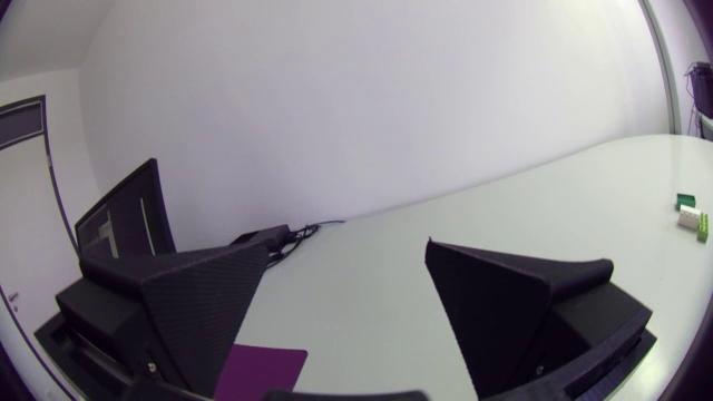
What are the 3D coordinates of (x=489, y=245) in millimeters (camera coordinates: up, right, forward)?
(-129, 291, 437)

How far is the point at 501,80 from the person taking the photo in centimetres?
63.2

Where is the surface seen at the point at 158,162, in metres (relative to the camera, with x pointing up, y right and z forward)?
(0.100, -0.969, 1.060)

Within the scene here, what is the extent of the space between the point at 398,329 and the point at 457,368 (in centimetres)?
12.5

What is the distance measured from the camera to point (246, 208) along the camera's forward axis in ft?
3.23

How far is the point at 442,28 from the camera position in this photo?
2.071 feet

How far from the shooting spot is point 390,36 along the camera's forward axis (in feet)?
2.22

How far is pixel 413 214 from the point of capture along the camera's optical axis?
2.412 feet

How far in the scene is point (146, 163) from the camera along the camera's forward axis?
47.3 centimetres

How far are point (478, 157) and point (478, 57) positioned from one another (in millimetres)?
318

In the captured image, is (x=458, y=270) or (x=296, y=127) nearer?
(x=458, y=270)

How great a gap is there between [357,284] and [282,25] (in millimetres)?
830

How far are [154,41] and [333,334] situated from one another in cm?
146.4

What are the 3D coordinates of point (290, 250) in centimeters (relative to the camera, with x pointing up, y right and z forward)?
(-22.0, -17.4, 77.6)

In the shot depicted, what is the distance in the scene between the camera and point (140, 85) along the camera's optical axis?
38.13 inches

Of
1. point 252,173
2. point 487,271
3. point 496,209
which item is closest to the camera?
point 487,271

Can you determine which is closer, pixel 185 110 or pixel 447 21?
pixel 447 21

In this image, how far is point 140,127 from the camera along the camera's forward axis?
1.04m

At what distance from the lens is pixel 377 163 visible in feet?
2.65

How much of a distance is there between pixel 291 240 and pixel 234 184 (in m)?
0.35

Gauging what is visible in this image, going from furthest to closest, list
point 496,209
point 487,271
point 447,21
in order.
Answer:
point 447,21, point 496,209, point 487,271

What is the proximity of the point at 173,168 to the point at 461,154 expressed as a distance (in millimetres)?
1249

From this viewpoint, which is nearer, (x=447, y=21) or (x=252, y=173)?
(x=447, y=21)
